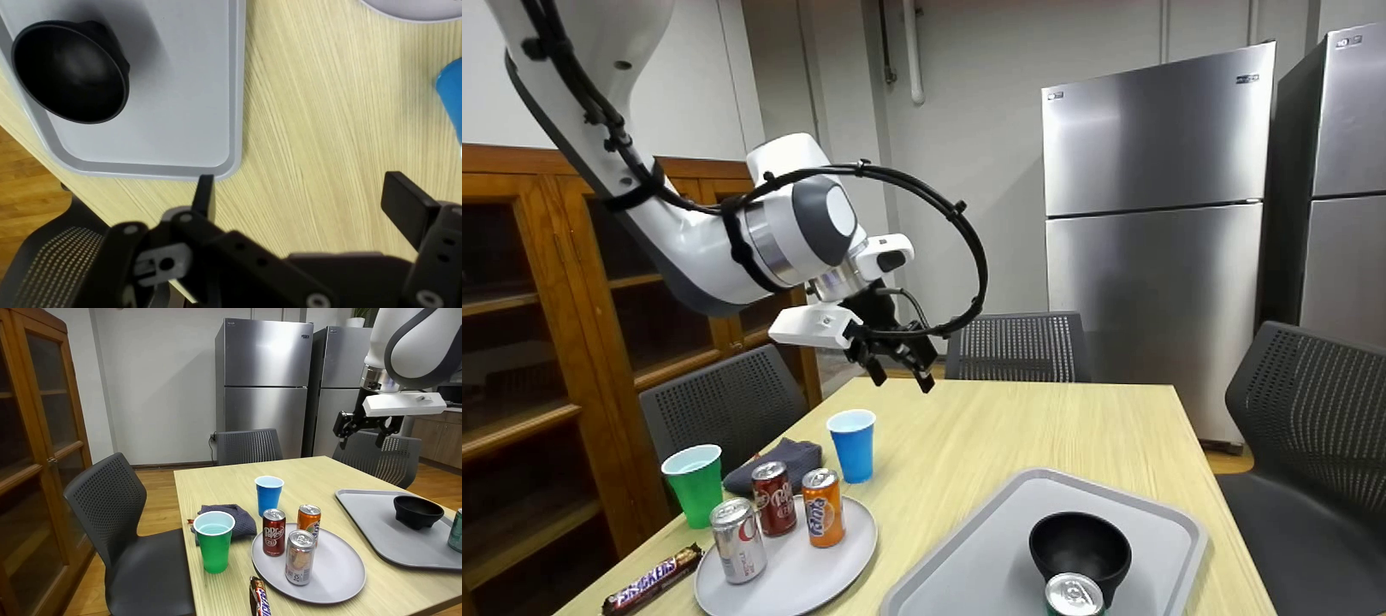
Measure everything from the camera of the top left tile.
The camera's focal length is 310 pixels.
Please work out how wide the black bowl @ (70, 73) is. 123 mm or so.
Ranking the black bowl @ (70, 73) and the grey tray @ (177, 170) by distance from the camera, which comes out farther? The grey tray is the more distant one.
